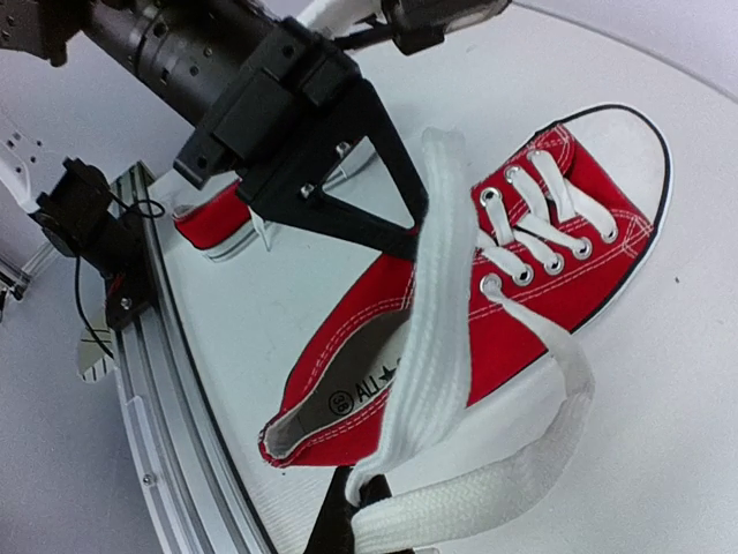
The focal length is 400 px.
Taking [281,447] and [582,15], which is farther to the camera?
[582,15]

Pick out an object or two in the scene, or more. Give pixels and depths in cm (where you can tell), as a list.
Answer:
- white lace [432,335]
- shoe [542,277]: 16.3 cm

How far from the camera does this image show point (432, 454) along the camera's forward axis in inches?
9.82

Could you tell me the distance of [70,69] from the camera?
0.396 metres

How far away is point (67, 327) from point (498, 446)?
1.677ft

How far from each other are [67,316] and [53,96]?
0.313 meters

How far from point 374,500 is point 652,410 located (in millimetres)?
246

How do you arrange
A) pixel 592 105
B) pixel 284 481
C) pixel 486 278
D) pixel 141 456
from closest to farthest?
pixel 486 278 < pixel 284 481 < pixel 141 456 < pixel 592 105

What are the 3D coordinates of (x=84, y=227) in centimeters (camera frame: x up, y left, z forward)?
(5.2, 29.0, 34.7)

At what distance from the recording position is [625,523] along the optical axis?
18.2 cm

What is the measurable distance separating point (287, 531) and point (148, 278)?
304 mm

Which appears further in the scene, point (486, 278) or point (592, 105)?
point (592, 105)

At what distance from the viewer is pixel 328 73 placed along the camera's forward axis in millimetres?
116

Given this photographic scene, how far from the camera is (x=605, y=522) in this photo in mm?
188

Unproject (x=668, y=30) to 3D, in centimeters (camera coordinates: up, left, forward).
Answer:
(36.7, -45.7, 38.6)

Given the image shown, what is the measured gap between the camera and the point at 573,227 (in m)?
0.160

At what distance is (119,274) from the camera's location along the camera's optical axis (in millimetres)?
418

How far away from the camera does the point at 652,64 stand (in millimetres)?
395
